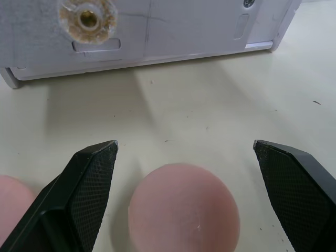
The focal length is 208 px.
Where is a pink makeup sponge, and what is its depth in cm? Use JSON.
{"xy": [183, 206], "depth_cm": 9.8}
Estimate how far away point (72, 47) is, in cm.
15.5
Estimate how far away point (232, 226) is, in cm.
9.4
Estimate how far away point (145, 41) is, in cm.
17.5
